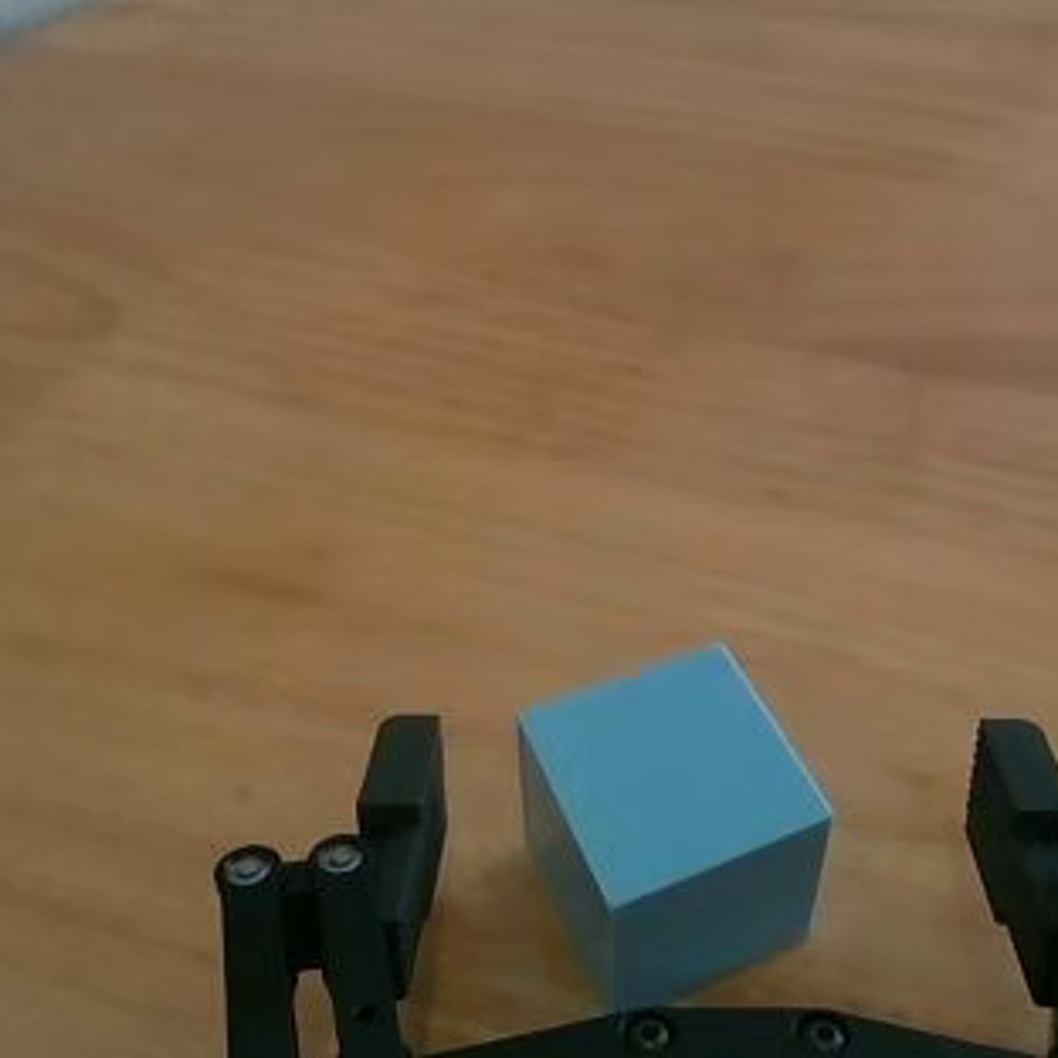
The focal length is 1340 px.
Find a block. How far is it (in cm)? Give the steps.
Position in the image: (673, 818)
Edges: (614, 680), (741, 969)
Apparent size = sqrt((741 - 614)**2 + (969 - 680)**2) = 316 px
Real size ~ 4.1 cm
Depth = focal length * real size / apparent size = 1340 * 4.1 / 316 = 17.4 cm
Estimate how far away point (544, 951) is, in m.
0.178
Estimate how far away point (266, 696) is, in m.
0.210
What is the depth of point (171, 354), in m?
0.275
